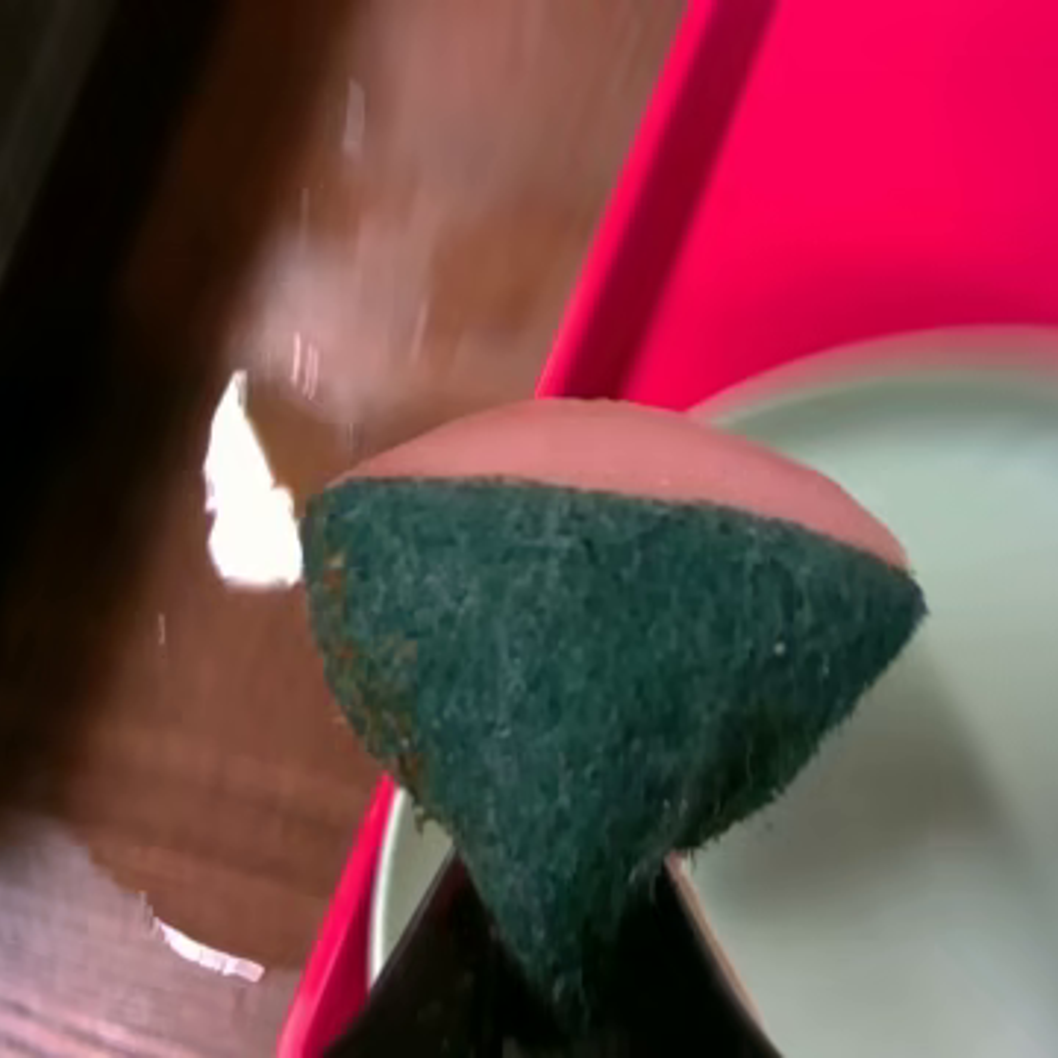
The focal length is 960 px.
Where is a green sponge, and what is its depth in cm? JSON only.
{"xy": [606, 650], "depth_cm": 6.8}
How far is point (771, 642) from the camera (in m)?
0.071
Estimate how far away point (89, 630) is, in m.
0.173
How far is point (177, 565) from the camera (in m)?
0.173
